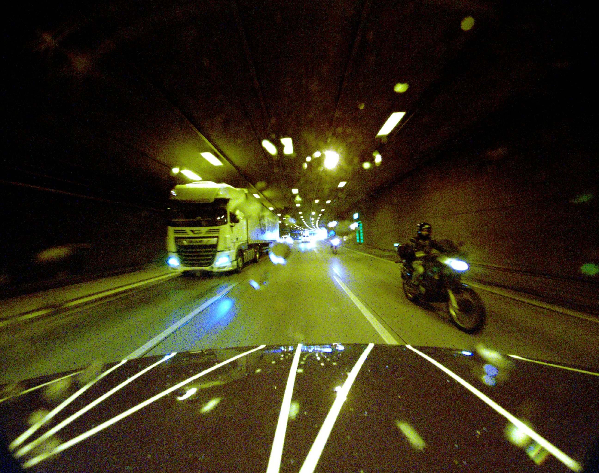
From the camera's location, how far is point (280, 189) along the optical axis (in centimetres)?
1501

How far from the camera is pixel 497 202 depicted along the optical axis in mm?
6772

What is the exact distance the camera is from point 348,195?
1944 cm

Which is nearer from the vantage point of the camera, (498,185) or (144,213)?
(498,185)

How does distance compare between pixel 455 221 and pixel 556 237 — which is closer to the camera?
pixel 556 237

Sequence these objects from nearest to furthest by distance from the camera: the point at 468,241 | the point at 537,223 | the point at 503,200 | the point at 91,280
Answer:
the point at 537,223 < the point at 503,200 < the point at 468,241 < the point at 91,280

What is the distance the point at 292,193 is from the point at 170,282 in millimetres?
10070

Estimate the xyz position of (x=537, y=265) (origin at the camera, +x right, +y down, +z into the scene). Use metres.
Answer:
(6.49, 0.72, 5.77)

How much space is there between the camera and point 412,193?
11.9 meters

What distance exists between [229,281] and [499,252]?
9424 mm

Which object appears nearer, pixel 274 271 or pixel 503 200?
pixel 503 200

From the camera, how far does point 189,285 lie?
7895mm

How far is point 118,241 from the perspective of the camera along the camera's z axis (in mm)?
11117

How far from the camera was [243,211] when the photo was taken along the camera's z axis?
33.4 feet

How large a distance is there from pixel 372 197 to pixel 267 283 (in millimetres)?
13875

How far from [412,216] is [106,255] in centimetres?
1625

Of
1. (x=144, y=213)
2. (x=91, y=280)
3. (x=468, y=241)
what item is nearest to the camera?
(x=468, y=241)

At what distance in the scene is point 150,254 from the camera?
13309mm

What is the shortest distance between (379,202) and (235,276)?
13.1m

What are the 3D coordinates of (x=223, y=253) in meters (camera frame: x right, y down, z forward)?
(-2.96, 0.57, 8.01)

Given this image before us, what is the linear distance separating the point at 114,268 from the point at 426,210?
16181 mm

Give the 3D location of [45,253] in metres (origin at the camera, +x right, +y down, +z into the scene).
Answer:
(-9.64, 0.54, 7.95)

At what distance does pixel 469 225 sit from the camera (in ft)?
26.2
